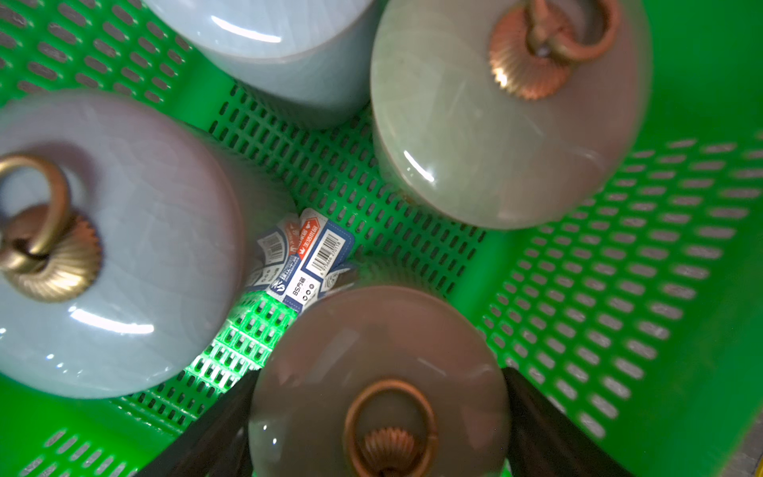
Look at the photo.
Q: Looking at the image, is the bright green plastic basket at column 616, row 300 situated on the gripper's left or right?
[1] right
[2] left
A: [1]
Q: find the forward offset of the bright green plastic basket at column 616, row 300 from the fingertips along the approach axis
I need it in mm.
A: 19 mm
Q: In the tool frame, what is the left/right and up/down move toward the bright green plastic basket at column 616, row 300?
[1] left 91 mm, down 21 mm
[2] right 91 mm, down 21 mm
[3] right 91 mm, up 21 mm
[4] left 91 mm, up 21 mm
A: [3]
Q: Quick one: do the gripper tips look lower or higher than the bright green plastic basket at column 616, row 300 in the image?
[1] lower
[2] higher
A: [1]
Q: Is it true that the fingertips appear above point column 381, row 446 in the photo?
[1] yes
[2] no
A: [1]
